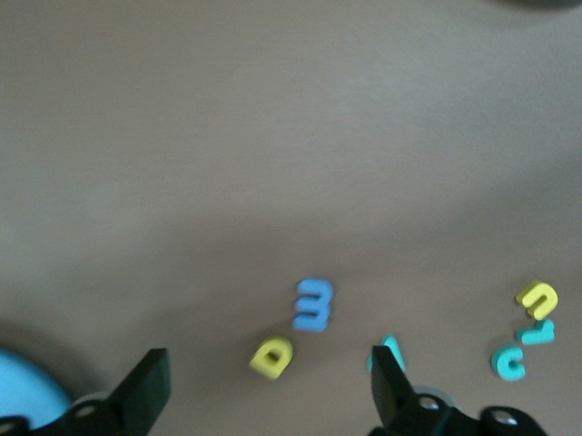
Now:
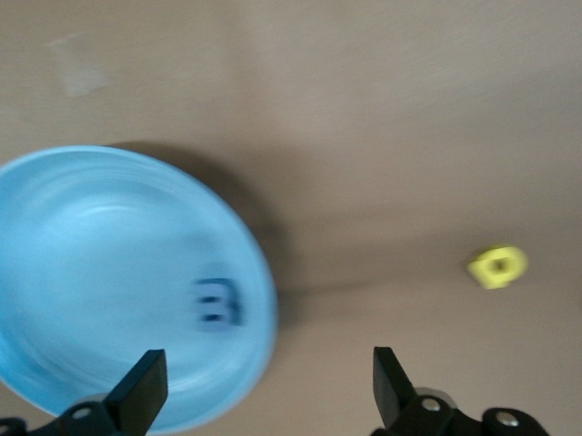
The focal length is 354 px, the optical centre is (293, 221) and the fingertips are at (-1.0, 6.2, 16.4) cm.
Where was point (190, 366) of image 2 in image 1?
out of view
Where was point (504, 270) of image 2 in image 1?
[278, 360]
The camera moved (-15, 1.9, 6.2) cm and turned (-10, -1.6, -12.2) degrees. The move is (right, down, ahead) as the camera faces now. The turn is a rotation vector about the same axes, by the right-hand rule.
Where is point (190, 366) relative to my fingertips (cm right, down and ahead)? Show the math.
Match in image 1: out of view, so can't triangulate
Depth by eye ≈ 24.6 cm
Right of the camera = (x - centre x) · depth / focal length = (190 - 293) · 24.6 / 354 = -7.2 cm
Down from the camera = (y - centre y) · depth / focal length = (366 - 221) · 24.6 / 354 = 10.1 cm
From the fingertips = (right, down, depth) - fingertips = (-7.2, 10.1, 24.6) - (-1.0, 6.2, 16.4) = (-6.2, 3.9, 8.2) cm
Between the fingers? no
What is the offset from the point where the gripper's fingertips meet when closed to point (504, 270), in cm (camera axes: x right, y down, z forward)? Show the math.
Match in image 1: (278, 360)
Lens distortion: small
With the camera's turn undone = (278, 360) rotated by (10, 1.6, 12.2) degrees = (267, 288)
Disparity in x = 267 - 504 = -237 px
Pixels from centre = 267 - 293 = -26 px
Depth = (focal length · move right - pixels from centre · move ahead) / disparity = (354 · (-15) - (-26) · 6.2) / (-237) = (-5310 - (-161.2)) / (-237) = -5148.8 / (-237) = 21.7 cm
Right of the camera ≈ 13.1 cm
Down from the camera ≈ 3.0 cm
From the fingertips = (right, down, depth) - fingertips = (13.1, 3.0, 21.7) - (-1.0, 6.2, 16.4) = (14.1, -3.2, 5.3) cm
Between the fingers? no
